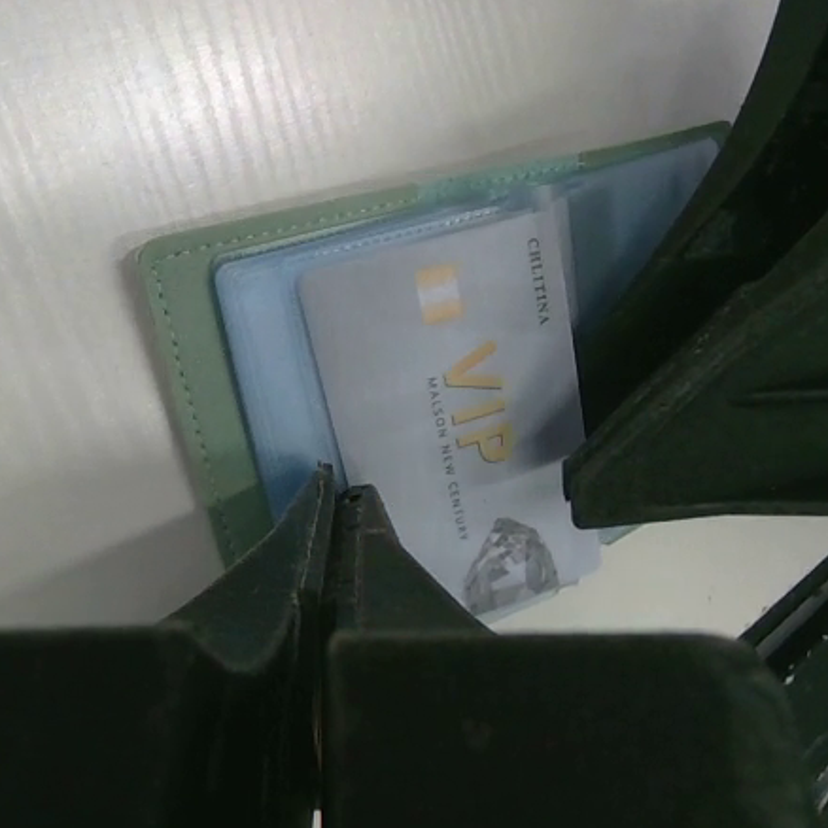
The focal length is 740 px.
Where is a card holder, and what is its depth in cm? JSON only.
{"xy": [176, 263], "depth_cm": 13.6}
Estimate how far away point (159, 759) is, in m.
0.036
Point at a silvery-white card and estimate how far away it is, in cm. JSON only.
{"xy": [441, 339], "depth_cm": 15.0}
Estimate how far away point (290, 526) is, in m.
0.115
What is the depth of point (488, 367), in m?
0.154
